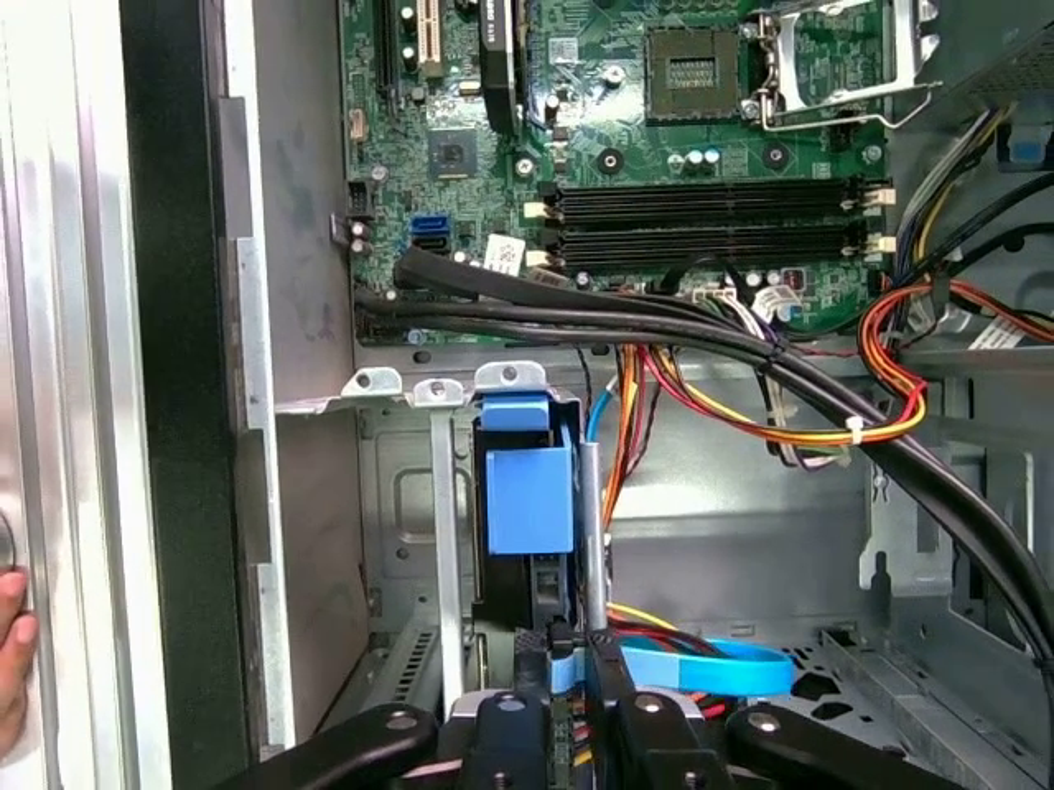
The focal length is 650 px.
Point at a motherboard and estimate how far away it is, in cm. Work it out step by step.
Location: (572, 144)
Edge pixels: (346, 164), (885, 164)
Size in pixels = 885 - 346 = 539 px
Real size ≈ 24.5 cm
Distance = focal length × real size / size in pixels = 650 × 24.5 / 539 = 29.5 cm
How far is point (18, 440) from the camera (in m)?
0.325
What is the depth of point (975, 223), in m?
0.276
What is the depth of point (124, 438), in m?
0.323
